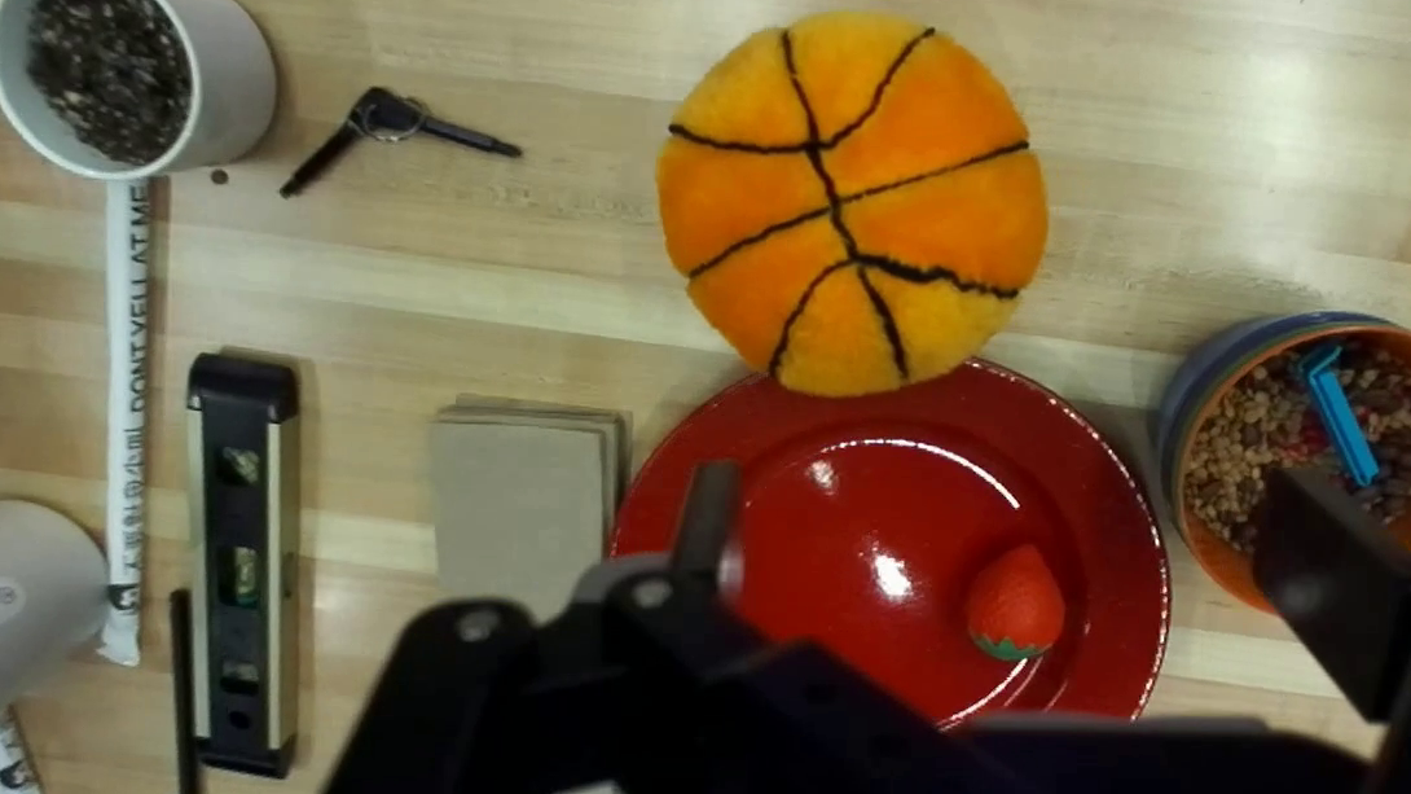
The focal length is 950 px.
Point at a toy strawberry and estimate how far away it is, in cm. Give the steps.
Position in the image: (1016, 604)
Edges: (985, 566), (1044, 655)
Size in the image = √((1044 - 985)² + (655 - 566)²) = 107 px
Actual size ≈ 4.6 cm
Distance = focal length · actual size / size in the image = 950 · 4.6 / 107 = 40.8 cm
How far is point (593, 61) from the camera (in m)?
0.386
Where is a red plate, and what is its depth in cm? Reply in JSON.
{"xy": [830, 512], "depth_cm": 43.5}
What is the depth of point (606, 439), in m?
0.419
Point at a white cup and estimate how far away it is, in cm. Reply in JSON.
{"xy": [234, 70], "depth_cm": 36.4}
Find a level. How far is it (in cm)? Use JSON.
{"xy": [242, 564], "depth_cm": 44.6}
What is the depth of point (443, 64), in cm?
38.8
